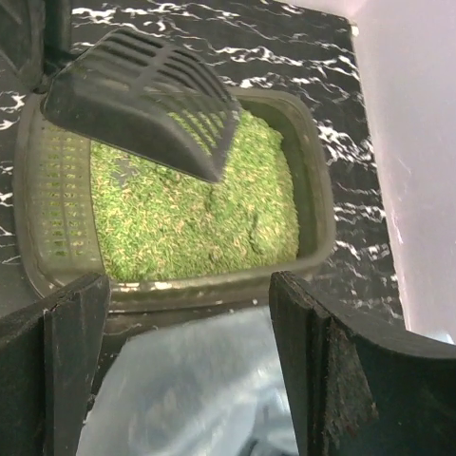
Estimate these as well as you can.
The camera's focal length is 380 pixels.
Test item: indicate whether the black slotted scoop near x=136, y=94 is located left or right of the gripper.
Left.
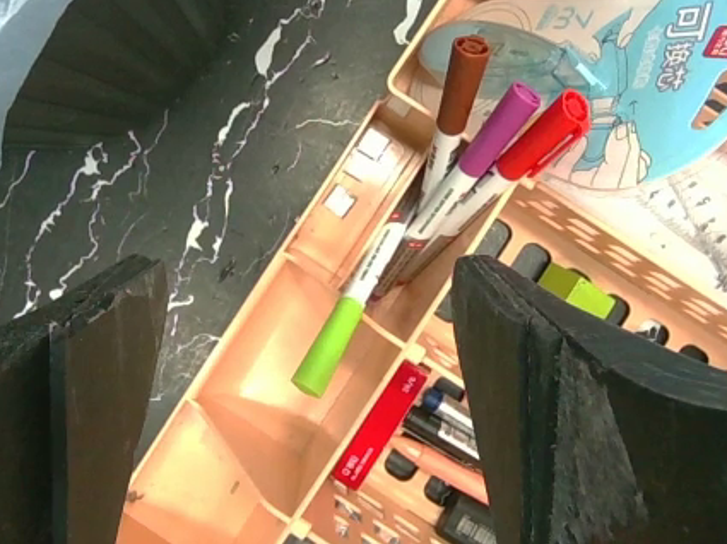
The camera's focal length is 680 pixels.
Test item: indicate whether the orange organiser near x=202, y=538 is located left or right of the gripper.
Left.
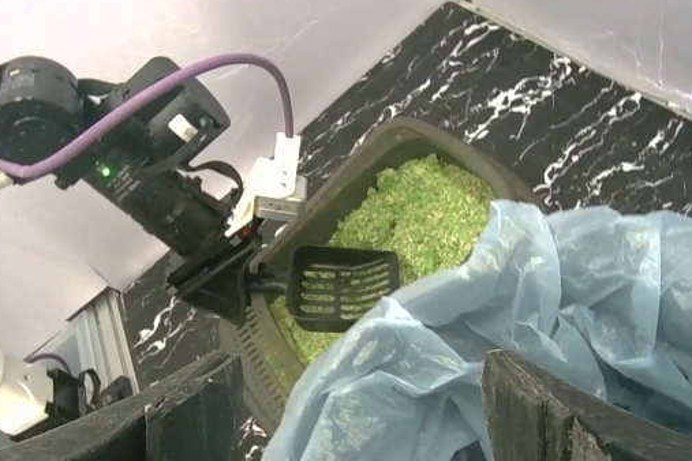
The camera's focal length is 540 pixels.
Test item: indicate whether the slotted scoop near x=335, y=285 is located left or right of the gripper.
Left.
